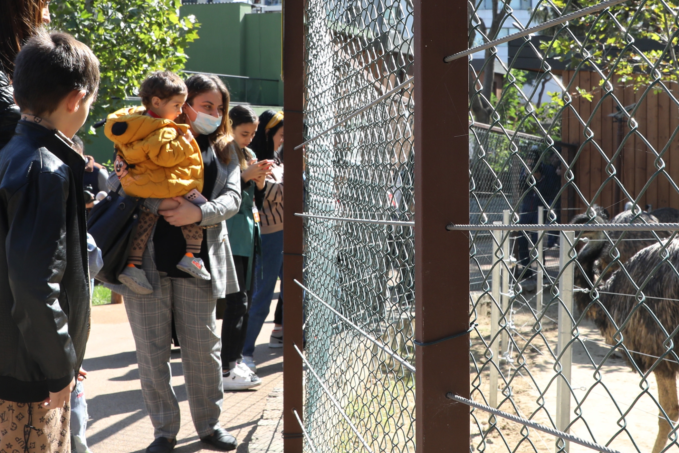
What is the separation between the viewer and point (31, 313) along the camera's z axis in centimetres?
229

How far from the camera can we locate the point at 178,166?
4.09 m

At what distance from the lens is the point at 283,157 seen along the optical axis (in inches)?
154

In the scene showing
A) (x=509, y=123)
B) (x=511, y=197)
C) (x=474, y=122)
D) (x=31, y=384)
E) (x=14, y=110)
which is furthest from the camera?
(x=511, y=197)

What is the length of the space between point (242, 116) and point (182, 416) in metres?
1.95

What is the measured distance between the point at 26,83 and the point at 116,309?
258 inches

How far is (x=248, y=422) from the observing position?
4.94 metres

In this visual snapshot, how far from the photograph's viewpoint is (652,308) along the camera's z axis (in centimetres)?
338

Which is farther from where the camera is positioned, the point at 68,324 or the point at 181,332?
the point at 181,332

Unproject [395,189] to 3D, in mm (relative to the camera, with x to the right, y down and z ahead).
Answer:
(160, -105, 2388)

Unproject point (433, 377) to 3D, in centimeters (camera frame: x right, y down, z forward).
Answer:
(18, 28, 156)

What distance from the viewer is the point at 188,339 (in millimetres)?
4195

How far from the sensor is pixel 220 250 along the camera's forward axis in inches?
173

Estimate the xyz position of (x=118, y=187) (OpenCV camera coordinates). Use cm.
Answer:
(-108, -19, 425)

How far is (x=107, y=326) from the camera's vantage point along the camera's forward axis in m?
7.84

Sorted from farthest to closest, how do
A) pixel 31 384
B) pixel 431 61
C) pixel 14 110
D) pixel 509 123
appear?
pixel 509 123 → pixel 14 110 → pixel 31 384 → pixel 431 61

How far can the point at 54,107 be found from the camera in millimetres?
2526

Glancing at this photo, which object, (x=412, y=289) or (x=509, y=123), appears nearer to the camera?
(x=412, y=289)

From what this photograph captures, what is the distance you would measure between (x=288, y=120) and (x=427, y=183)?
2501 mm

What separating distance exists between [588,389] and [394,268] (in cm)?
140

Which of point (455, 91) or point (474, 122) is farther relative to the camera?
point (474, 122)

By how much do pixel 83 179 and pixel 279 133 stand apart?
3.81 m

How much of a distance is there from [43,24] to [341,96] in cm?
110
